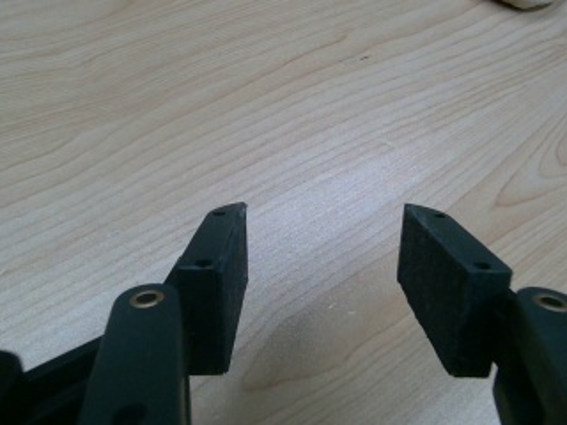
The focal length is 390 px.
**Question:** How much distance separates the camera from the spot at x=346, y=69?
**Answer:** 8.3 in

**Question:** From the camera's point of view, is the spot at x=213, y=139 more than 10 in away?
**Answer:** No

**Question:** For the spot at x=385, y=254 and the spot at x=332, y=131, whose distance to the camera is larger?
**Answer:** The spot at x=332, y=131

